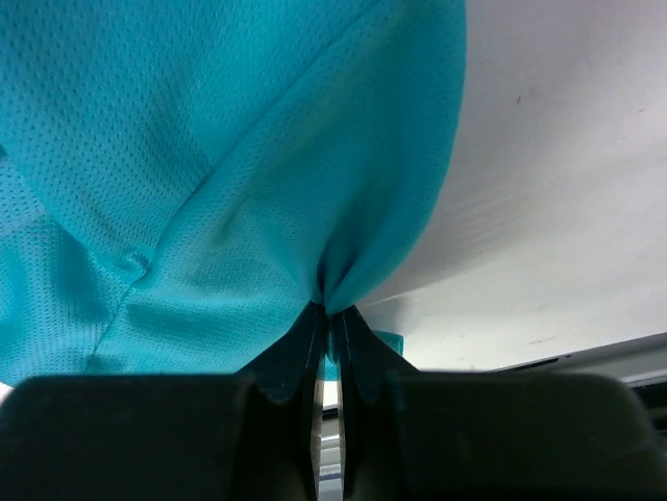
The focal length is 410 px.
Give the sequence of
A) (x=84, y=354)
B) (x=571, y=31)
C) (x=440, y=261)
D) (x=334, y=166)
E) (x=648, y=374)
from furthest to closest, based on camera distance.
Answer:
(x=648, y=374), (x=84, y=354), (x=440, y=261), (x=334, y=166), (x=571, y=31)

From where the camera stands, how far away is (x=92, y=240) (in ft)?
0.363

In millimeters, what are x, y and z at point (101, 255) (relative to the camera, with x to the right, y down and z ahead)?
(-65, 2, 116)

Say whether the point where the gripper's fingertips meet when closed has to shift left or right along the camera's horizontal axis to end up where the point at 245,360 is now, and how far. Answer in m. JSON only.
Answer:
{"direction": "left", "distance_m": 0.030}

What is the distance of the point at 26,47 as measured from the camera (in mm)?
77

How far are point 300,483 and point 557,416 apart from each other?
52 mm

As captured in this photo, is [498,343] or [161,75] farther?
[498,343]

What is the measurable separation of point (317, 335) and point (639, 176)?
0.089m

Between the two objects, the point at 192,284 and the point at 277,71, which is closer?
the point at 277,71

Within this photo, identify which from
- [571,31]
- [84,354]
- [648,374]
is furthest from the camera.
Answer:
[648,374]

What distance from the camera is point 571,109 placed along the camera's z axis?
0.085 metres

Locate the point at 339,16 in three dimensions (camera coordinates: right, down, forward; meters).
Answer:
(0.001, -0.042, 0.074)

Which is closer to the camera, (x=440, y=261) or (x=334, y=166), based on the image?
(x=334, y=166)

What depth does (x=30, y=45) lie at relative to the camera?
0.077 meters

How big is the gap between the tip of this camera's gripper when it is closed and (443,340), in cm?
4.7

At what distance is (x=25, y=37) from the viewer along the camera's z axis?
0.076 meters

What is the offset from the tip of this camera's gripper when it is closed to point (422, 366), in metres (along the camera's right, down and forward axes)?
(0.040, 0.029, 0.019)

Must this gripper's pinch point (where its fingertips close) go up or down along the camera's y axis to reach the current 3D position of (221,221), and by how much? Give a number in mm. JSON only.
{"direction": "up", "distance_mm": 26}

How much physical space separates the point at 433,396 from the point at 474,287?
104 mm

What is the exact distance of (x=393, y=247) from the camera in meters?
0.114

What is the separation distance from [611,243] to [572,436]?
105 millimetres

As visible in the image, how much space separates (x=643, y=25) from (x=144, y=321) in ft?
0.492

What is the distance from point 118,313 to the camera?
0.442 feet

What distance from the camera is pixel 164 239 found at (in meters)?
0.113

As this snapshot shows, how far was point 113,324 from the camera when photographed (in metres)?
0.137

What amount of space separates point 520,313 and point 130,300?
0.130 metres

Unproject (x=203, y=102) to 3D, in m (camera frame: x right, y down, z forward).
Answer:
(-0.027, -0.031, 0.088)
